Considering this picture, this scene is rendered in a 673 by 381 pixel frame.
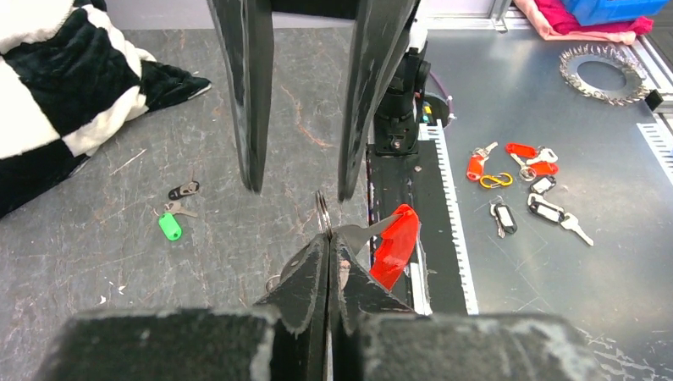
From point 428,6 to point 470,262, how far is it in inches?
22.99

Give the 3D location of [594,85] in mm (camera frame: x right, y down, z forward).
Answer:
(484, -196, 686)

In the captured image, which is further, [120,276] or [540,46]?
[540,46]

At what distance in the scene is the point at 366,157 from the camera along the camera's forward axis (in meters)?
0.600

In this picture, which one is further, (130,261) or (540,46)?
(540,46)

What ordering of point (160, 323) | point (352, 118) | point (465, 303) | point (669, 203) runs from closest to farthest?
1. point (160, 323)
2. point (352, 118)
3. point (465, 303)
4. point (669, 203)

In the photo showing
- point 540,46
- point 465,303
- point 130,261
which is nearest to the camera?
point 465,303

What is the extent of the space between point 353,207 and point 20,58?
49.7 cm

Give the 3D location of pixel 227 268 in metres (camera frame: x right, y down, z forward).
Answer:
(-0.147, 0.106, 0.490)

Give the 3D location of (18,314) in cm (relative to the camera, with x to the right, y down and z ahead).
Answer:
(-40.6, 15.8, 45.7)

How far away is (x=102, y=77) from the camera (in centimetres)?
55.1

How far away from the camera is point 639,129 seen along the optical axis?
62.4cm

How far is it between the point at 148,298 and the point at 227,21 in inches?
18.25

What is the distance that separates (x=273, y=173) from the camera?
57.9cm

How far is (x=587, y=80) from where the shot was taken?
0.692 metres

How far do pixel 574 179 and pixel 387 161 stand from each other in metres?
0.291

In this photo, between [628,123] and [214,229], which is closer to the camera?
[214,229]

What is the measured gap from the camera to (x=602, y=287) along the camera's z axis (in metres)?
0.470

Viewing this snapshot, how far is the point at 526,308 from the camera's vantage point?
0.455 metres

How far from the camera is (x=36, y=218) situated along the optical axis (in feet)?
1.753

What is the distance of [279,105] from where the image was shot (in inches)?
26.19

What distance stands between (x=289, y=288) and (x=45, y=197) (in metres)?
0.638

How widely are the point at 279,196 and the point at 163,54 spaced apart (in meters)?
0.442
